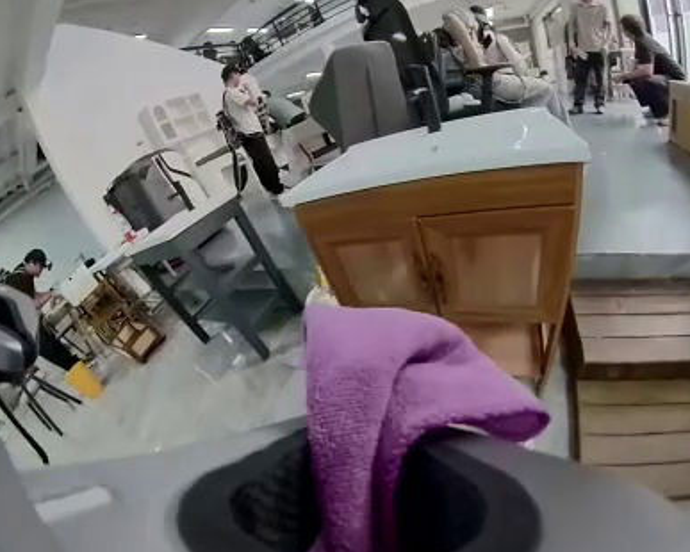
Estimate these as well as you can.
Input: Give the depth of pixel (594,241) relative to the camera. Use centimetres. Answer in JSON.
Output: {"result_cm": 75.4}
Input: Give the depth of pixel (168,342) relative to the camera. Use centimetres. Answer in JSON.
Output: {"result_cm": 197.7}
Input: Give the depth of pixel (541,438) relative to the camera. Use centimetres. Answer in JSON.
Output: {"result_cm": 61.9}
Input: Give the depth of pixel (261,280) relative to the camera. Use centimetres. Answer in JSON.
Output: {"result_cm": 167.5}
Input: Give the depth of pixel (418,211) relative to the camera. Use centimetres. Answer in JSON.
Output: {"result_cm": 50.0}
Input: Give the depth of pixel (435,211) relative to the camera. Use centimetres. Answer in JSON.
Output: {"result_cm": 48.4}
